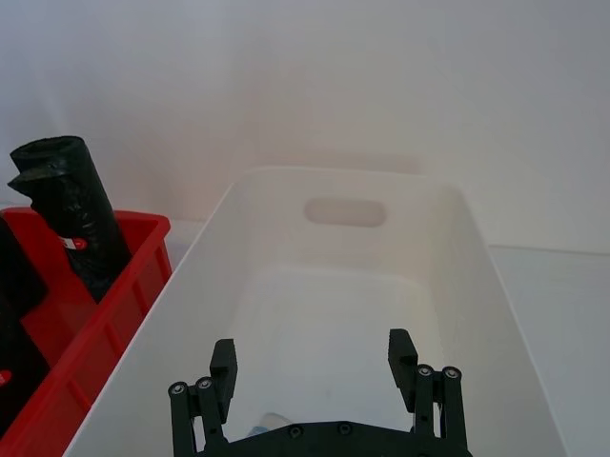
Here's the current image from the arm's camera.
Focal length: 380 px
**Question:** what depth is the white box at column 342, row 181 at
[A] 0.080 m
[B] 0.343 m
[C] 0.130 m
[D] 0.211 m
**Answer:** [B] 0.343 m

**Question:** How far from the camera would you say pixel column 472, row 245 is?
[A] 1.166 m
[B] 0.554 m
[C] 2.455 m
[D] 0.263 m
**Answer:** [D] 0.263 m

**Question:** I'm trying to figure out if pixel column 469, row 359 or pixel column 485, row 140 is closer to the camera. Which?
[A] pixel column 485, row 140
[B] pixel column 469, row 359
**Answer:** [B] pixel column 469, row 359

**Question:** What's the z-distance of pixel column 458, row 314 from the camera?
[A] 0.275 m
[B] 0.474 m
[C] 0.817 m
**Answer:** [A] 0.275 m

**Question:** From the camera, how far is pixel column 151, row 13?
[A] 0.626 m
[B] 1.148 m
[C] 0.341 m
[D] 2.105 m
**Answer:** [C] 0.341 m

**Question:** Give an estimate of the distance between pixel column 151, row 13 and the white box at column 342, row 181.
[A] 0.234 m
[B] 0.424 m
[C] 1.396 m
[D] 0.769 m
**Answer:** [A] 0.234 m

